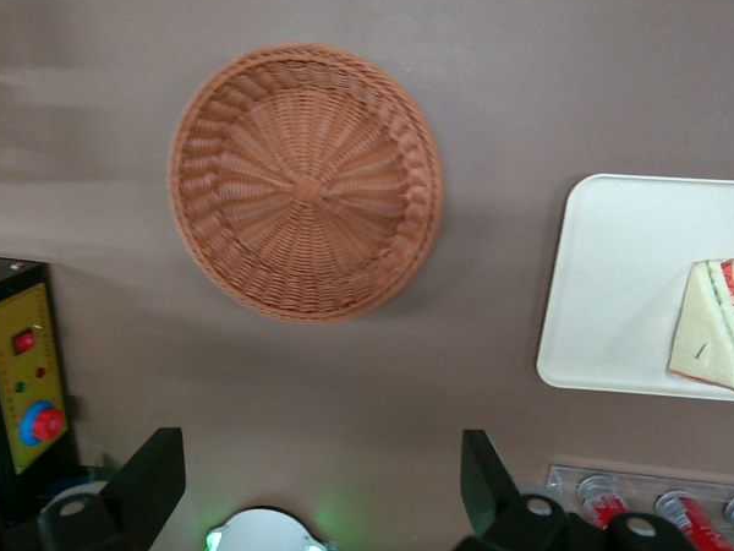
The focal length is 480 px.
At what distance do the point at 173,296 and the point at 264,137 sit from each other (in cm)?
24.5

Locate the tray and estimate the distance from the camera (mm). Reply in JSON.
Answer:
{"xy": [615, 278], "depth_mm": 553}

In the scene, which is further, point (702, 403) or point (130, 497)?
point (702, 403)

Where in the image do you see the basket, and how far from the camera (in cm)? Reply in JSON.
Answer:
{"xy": [306, 183], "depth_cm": 53.4}

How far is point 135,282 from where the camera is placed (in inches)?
24.12

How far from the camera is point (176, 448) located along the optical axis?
0.143m

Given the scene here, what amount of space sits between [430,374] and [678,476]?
36.7 centimetres

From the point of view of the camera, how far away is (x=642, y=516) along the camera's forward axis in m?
0.097

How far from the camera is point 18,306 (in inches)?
22.34

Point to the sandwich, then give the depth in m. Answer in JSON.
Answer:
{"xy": [711, 325], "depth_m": 0.511}

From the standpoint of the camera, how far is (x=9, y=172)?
57.9 centimetres

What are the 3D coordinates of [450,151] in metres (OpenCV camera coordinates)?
(0.092, -0.136, 0.525)

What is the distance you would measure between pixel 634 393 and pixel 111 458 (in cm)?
75.1

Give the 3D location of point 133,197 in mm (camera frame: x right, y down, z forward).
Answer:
(-285, -95, 575)

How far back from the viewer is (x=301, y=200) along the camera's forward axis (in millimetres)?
541

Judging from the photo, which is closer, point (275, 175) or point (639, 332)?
point (275, 175)

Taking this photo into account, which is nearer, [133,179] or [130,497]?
[130,497]

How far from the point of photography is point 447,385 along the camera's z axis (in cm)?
62.2

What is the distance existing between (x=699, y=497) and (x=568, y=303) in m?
0.343

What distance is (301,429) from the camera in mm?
665
